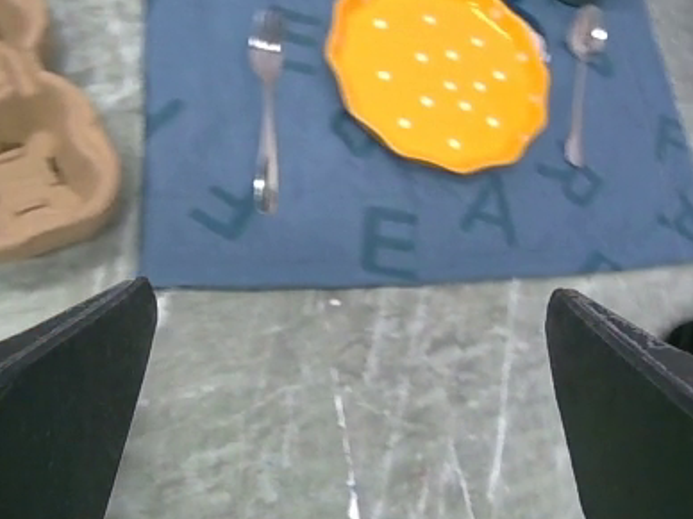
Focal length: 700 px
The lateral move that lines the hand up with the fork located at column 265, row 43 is 8.6 centimeters to the left.
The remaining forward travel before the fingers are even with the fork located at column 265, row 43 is 37.1 centimeters.
